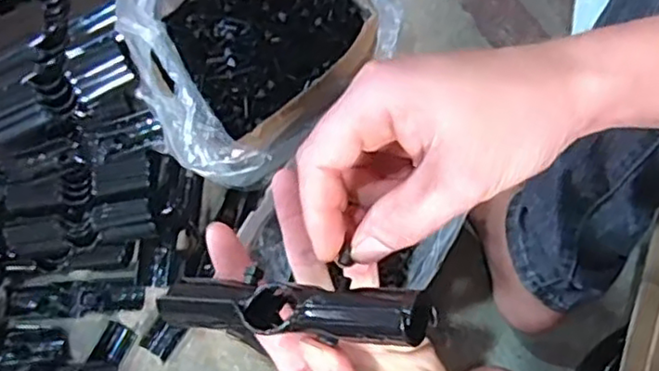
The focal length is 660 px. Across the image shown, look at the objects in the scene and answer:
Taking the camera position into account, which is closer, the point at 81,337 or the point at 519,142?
the point at 519,142

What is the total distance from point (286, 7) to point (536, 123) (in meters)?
0.411

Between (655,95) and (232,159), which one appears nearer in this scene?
(655,95)

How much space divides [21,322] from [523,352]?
47.3cm

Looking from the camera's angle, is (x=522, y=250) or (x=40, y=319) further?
(x=40, y=319)

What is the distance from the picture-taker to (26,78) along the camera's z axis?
57.3cm

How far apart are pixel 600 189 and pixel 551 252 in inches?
2.46

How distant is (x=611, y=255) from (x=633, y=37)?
0.277 metres

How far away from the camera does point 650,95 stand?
269 millimetres

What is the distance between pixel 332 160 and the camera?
0.272m

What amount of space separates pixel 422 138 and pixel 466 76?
1.16 inches

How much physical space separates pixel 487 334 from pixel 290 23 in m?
0.349

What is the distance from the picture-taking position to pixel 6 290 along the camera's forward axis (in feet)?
2.046

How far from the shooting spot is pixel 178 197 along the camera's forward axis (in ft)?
2.108

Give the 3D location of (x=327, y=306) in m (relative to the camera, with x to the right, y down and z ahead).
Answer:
(-0.001, 0.051, 0.279)

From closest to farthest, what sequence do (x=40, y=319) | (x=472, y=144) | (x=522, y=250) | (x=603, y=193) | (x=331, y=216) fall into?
1. (x=472, y=144)
2. (x=331, y=216)
3. (x=603, y=193)
4. (x=522, y=250)
5. (x=40, y=319)

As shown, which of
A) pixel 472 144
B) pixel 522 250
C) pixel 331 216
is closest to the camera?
pixel 472 144

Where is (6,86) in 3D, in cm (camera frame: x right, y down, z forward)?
(-28.1, -8.6, 57.7)

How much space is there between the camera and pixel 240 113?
0.600 m

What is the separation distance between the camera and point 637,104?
272mm

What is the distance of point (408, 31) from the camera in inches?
26.71

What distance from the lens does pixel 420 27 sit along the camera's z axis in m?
0.681

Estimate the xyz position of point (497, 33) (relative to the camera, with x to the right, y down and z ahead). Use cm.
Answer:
(17.2, -15.6, 67.9)
